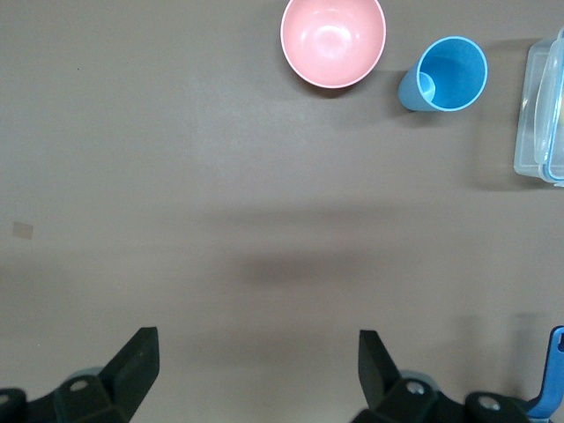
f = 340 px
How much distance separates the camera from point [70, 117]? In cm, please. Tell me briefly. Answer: About 49.7 centimeters.
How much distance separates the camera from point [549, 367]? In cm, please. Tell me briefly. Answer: Depth: 48.2 centimeters.
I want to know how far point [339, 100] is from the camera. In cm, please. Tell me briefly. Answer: 49.7 centimeters, roughly.
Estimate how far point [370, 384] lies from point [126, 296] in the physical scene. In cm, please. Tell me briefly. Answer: Roughly 50.9 centimeters.
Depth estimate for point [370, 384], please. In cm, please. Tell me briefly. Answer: The camera is 12.7 centimeters from point [370, 384].
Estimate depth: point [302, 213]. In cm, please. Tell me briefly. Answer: Somewhere near 52.4 centimeters.
